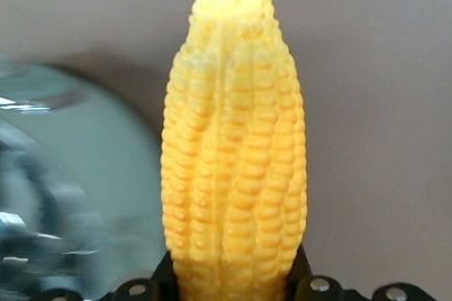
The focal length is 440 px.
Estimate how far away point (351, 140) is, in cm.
36.6
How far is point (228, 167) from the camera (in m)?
0.114
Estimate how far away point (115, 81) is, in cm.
39.2
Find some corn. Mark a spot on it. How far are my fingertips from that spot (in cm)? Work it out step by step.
Where the fingertips would meet: at (239, 248), depth: about 16.4 cm
Corn: at (234, 127), depth: about 11.3 cm
Ahead = object depth - fingertip depth = 11.3 - 16.4 = -5.1 cm
Right of the fingertips: about 0.2 cm
Down from the fingertips: about -5.0 cm
Total distance = sqrt(ahead^2 + right^2 + down^2) = sqrt((-5.1)^2 + 0.2^2 + (-5.0)^2) = 7.1 cm
